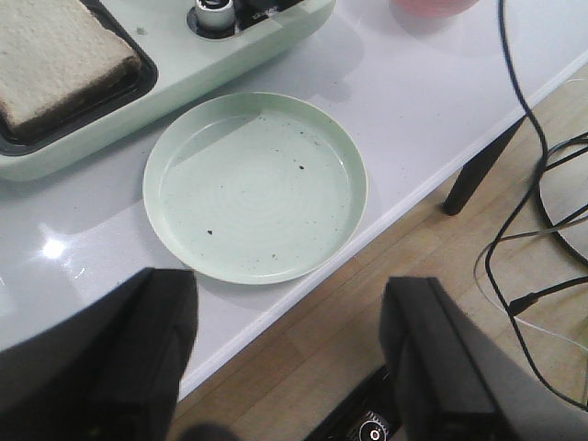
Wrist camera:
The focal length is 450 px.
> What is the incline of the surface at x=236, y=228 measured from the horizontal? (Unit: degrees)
0
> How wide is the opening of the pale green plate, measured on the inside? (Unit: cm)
17.5
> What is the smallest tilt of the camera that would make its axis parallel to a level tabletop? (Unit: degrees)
64
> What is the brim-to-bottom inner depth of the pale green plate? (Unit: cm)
1.5
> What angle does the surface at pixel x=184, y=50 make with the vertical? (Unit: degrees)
89
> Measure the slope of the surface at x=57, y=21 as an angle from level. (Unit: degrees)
15
